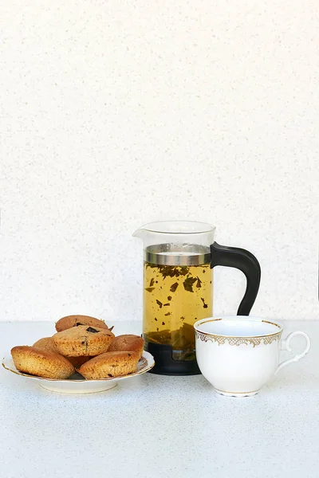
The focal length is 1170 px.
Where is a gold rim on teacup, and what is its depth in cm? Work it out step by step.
Location: (238, 338)
Edges: (194, 331), (281, 334)
Size in the image = √((281 - 194)² + (334 - 331)²) = 87 px
Physical size ≈ 9.0 cm
Distance from the camera = focal length · physical size / size in the image = 1170 · 9.0 / 87 = 121.0 cm
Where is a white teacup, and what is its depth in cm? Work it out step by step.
Location: (242, 352)
Edges: (196, 354), (309, 349)
Size in the image = √((309 - 196)² + (354 - 349)²) = 113 px
Physical size ≈ 11.8 cm
Distance from the camera = focal length · physical size / size in the image = 1170 · 11.8 / 113 = 122.2 cm
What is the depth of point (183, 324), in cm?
130.9
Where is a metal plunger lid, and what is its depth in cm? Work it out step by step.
Location: (177, 254)
Edges: (143, 254), (210, 255)
Size in the image = √((210 - 143)² + (255 - 254)²) = 67 px
Physical size ≈ 7.5 cm
Distance from the camera = focal length · physical size / size in the image = 1170 · 7.5 / 67 = 131.0 cm
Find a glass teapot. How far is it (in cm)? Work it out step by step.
Location: (184, 287)
Edges: (165, 374), (198, 222)
Size in the image = √((198 - 165)² + (374 - 222)²) = 156 px
Physical size ≈ 17.5 cm
Distance from the camera = focal length · physical size / size in the image = 1170 · 17.5 / 156 = 131.2 cm
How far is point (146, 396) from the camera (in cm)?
124.6
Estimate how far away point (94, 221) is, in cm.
160.1
